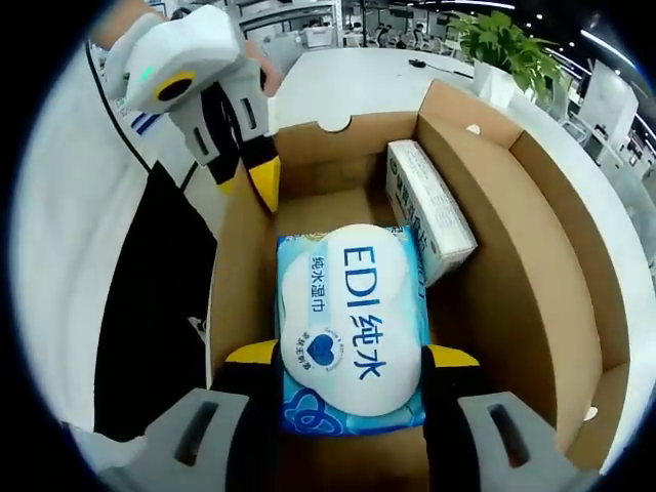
**What is the distance between the camera and the table at 349,87 (centimeters)?**
43.5 centimeters or so.

**Please report the distance between the lens and the carton at 427,210. Measure in centimeters.**
That's 13.3 centimeters.

**Is the point at 243,190 more in the foreground than the point at 230,290? Write 1 for yes and 0 for no.**
0

